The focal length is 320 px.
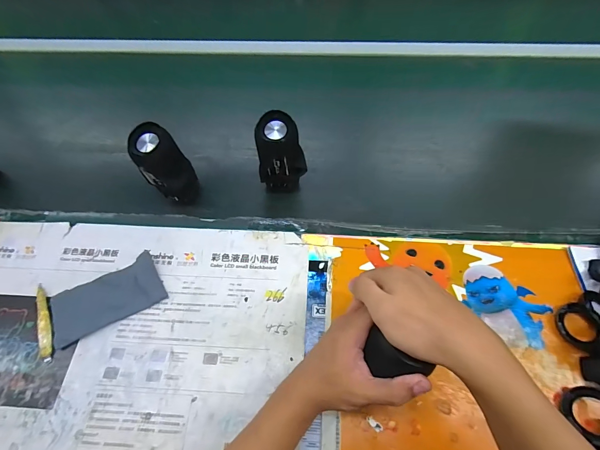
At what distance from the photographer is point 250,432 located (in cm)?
33.6

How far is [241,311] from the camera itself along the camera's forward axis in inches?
18.30

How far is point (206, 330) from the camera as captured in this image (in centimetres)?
45.3

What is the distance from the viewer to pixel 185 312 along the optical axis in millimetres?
466

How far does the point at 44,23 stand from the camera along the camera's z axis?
1172 millimetres

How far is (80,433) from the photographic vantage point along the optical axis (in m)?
0.40

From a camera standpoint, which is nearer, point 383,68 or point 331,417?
point 331,417

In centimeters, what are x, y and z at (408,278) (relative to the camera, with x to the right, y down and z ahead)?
(10.4, 5.2, 30.4)

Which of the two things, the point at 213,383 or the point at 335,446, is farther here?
the point at 213,383

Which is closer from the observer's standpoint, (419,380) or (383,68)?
(419,380)

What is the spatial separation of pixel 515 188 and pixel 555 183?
0.273 ft

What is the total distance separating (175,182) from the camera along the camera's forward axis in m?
0.52

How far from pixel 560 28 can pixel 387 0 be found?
75.0 centimetres

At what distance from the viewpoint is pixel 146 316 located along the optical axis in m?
0.47

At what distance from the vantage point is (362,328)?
1.035ft

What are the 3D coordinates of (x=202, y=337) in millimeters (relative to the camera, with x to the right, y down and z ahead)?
(-138, 159, 448)

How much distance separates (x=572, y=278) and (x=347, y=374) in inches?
15.94

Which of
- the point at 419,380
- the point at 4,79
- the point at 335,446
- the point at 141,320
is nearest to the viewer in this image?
the point at 419,380

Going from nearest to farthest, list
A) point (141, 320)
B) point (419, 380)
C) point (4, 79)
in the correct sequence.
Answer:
point (419, 380) → point (141, 320) → point (4, 79)

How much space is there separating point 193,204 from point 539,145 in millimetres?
876

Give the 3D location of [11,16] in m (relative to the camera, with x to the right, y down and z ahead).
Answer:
(-1.036, -0.746, 1.135)

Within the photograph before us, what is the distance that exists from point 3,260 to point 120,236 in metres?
0.19

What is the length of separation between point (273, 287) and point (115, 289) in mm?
241
